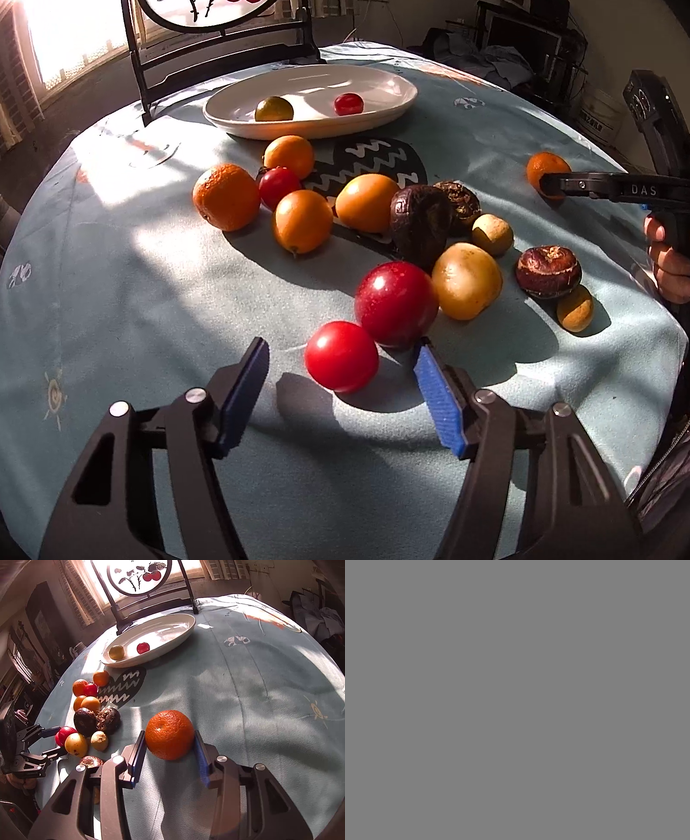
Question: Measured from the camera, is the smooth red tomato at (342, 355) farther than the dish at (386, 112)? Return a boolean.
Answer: false

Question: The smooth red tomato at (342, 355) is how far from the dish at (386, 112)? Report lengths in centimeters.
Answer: about 21.6 centimeters

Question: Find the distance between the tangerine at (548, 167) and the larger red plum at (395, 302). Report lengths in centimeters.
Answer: about 19.1 centimeters

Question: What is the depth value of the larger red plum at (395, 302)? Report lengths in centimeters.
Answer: about 11.4 centimeters

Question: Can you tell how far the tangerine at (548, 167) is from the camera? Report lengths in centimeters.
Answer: about 17.5 centimeters

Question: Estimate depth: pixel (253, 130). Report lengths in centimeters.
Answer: about 21.3 centimeters

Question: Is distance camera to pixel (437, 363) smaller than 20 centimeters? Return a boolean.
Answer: true

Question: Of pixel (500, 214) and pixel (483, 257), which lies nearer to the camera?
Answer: pixel (483, 257)

